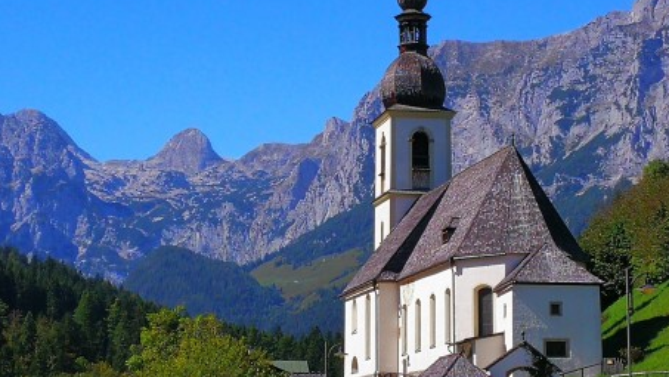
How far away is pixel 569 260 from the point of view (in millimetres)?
59714

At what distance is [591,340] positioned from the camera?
5833 centimetres

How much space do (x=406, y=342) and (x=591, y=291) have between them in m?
15.5

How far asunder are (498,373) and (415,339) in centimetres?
1335

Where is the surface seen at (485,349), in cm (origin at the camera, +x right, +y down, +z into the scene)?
(638, 682, 6111)

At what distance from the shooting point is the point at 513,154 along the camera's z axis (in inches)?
2665

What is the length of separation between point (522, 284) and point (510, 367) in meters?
3.37

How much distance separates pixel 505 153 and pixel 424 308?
8.40 meters

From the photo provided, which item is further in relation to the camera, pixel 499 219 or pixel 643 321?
pixel 643 321

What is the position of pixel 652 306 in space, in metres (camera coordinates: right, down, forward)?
(17.38, 6.48, 79.53)

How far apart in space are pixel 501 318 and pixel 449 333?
4398 mm

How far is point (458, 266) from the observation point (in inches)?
2510

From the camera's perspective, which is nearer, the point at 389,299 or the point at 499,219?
the point at 499,219

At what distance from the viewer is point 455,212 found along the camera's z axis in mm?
70061

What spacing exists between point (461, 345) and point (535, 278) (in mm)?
5600

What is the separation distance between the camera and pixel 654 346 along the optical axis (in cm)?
6939

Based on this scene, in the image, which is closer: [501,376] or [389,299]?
[501,376]

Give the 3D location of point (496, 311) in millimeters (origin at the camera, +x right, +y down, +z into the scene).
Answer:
(6854, 5180, 60998)

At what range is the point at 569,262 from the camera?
59618 millimetres

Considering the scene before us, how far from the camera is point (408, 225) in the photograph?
260 ft

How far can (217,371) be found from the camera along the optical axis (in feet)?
218
